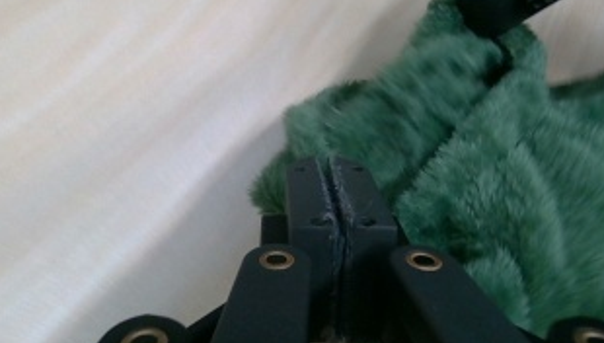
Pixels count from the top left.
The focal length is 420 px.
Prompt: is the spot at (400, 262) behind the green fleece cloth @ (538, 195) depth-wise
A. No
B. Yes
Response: A.

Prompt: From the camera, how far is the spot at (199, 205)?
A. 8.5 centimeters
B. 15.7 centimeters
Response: B.

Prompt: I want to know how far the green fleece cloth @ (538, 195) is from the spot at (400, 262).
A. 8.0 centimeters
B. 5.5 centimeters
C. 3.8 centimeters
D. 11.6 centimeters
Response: A.

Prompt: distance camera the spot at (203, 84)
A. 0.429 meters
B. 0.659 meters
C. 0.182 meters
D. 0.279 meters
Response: C.

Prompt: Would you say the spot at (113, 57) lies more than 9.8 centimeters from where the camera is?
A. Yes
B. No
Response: A.

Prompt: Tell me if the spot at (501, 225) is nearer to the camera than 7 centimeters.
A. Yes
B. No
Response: B.

